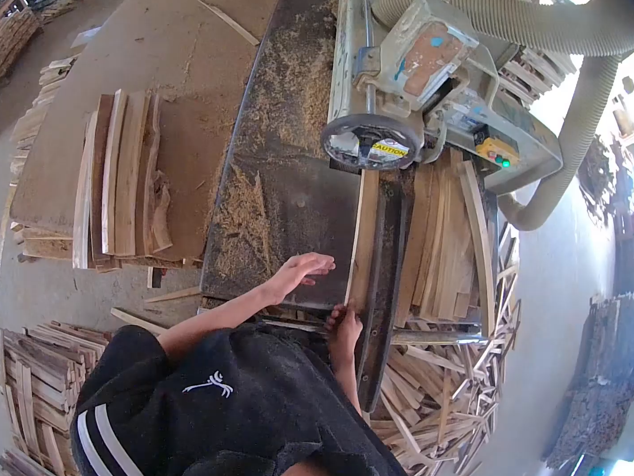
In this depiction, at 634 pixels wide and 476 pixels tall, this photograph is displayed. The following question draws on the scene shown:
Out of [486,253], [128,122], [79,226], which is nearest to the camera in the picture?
[79,226]

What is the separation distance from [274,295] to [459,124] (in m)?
0.68

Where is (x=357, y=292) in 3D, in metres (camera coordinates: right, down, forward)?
(0.099, 0.131, 0.647)

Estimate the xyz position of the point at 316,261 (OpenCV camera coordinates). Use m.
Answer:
(0.000, 0.045, 0.526)

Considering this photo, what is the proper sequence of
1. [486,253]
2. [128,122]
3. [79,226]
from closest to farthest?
[79,226] → [128,122] → [486,253]

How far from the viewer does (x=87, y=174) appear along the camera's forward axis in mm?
508

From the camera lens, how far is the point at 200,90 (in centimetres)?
68.9

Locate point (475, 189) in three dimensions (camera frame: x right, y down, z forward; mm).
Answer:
(438, -130, 653)

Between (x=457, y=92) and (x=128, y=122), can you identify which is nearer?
(x=457, y=92)

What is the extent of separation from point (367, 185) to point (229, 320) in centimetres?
47.3

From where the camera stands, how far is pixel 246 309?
47.2cm

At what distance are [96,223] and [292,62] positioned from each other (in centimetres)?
72.7

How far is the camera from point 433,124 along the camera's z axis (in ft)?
1.97

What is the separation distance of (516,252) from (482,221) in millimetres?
1752

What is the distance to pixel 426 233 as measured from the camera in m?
0.72

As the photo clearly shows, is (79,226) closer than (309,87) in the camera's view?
Yes

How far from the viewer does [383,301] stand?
25.76 inches

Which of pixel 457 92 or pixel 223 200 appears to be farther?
pixel 223 200

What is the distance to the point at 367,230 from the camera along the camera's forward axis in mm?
673

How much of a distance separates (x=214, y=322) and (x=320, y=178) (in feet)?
1.45

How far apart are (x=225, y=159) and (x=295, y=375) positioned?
54.0cm

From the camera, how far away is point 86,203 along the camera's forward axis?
495 mm

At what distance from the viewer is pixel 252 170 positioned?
65.6 cm
